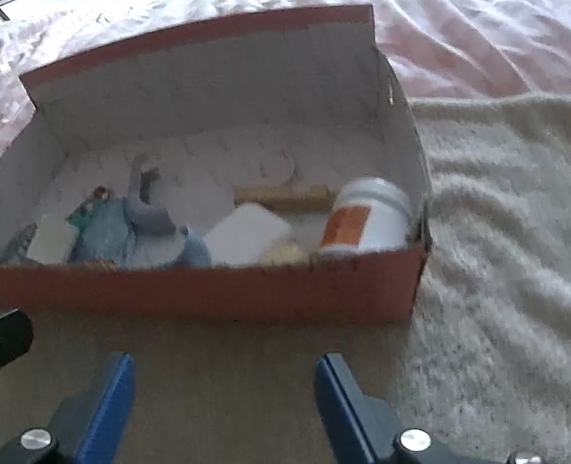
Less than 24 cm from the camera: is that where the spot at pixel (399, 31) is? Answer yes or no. No.
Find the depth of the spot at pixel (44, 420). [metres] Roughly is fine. 0.16 m.
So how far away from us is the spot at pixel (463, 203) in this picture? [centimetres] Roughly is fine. 22 cm.
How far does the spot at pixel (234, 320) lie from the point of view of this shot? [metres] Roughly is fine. 0.19 m.
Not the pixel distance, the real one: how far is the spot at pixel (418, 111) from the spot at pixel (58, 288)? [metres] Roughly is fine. 0.27 m.
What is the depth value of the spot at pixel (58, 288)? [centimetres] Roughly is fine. 18 cm.
